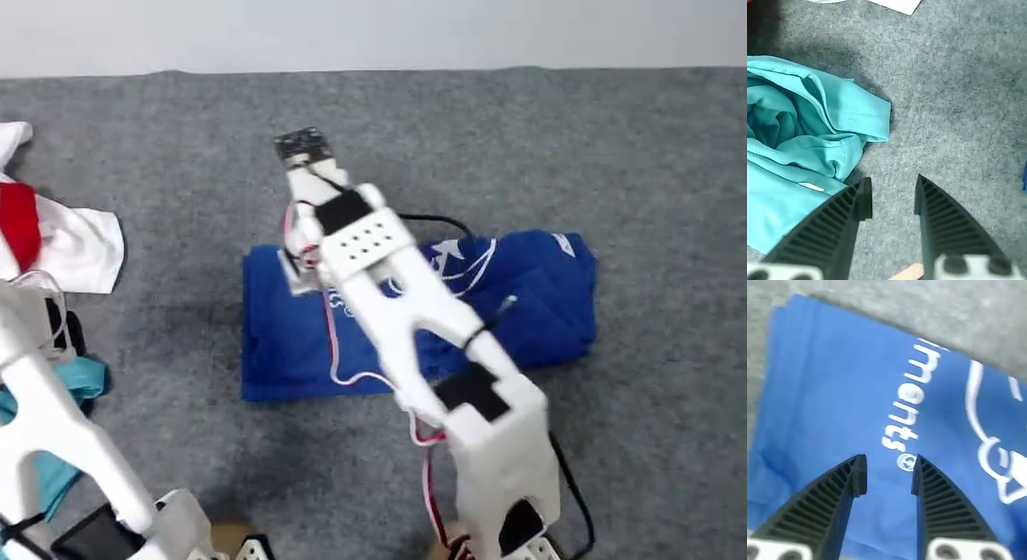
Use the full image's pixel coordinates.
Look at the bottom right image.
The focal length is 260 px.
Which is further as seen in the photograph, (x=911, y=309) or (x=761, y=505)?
(x=761, y=505)

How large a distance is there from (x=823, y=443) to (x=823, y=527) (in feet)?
0.322

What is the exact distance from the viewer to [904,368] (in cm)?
16.6

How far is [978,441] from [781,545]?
13.4 centimetres

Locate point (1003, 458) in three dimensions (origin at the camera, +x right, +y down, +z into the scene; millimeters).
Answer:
(75, 25, 173)

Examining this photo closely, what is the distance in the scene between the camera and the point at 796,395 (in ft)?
0.567

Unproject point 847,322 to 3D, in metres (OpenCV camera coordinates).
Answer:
(-0.024, -0.060, 0.163)

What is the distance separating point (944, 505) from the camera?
96mm

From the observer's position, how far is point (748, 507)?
19.0 centimetres

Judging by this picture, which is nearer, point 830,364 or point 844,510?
point 844,510

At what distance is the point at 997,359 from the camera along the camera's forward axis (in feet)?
0.531

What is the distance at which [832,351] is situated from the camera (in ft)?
0.546

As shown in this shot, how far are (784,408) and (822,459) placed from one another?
1.67 inches

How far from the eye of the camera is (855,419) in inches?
6.83

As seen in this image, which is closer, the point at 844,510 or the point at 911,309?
the point at 844,510

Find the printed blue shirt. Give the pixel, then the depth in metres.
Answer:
(826, 397), 0.172 metres

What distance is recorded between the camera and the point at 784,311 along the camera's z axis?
164mm

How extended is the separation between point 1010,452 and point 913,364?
8.4 centimetres
